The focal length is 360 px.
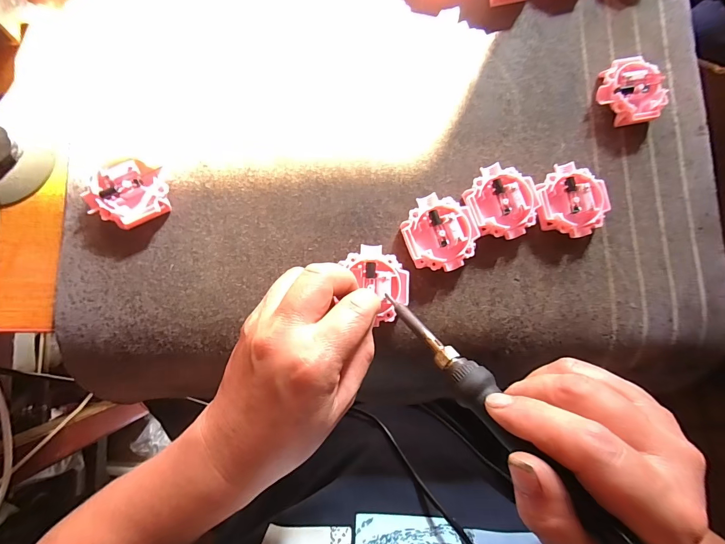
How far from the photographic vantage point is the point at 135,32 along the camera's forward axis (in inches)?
11.04

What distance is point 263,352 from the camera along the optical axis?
0.186m

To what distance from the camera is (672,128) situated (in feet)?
0.977

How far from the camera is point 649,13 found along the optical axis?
310 mm

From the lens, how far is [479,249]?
0.876ft

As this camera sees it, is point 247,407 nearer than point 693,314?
Yes

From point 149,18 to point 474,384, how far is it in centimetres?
35.7

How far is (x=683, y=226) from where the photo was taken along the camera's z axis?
28.7 centimetres

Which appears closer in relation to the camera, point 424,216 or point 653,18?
point 424,216

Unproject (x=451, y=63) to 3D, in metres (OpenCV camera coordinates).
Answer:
(0.071, -0.168, 0.289)

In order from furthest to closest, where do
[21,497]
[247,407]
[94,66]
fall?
[21,497], [94,66], [247,407]

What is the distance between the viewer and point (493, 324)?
0.867 ft

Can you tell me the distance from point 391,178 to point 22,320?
277 mm

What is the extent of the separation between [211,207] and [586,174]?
0.925ft

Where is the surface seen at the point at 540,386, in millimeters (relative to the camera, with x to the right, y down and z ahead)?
(87, 57, 176)

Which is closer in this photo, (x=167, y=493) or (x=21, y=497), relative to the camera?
(x=167, y=493)

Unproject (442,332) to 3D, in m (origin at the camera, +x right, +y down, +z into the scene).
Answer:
(0.058, 0.044, 0.262)

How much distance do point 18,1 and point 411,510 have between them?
49.0 cm

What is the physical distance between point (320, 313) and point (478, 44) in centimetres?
25.6

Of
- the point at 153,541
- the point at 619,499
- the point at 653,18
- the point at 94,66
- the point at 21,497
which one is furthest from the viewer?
the point at 21,497

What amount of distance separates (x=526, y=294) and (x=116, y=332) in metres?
0.293

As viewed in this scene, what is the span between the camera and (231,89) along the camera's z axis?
0.941 ft

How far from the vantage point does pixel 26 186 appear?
25.7 cm
